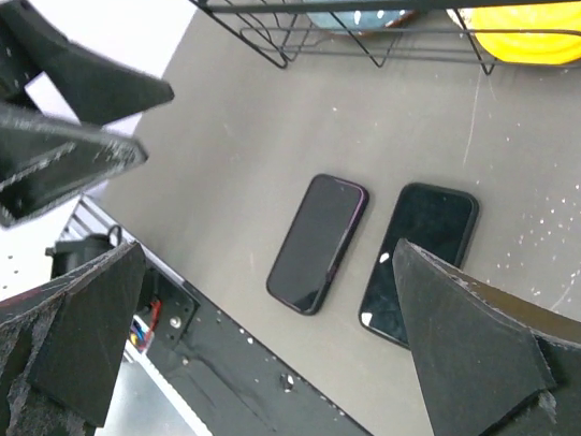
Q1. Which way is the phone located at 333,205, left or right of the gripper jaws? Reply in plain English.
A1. Aligning the TCP with the phone located at 333,205 requires a shift to the right.

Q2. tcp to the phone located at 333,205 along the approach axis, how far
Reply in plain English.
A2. The forward offset of the phone located at 333,205 from the gripper's fingertips along the gripper's axis is 20.7cm.

